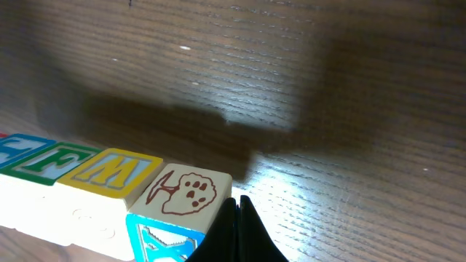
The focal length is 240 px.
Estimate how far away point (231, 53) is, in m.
0.107
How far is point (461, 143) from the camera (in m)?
0.089
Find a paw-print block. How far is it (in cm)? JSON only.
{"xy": [173, 211], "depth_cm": 8.2}
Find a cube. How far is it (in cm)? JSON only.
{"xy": [99, 189], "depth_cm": 8.7}
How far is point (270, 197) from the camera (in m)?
0.120
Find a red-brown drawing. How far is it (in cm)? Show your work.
Pixel: (193, 193)
Opposite edges: (151, 190), (215, 197)
Span in the image = sqrt((215 - 151)^2 + (197 - 190)^2) = 64 px
Physical span: about 2.5 cm
Depth = focal length * physical span / span in the image = 240 * 2.5 / 64 = 9.4 cm
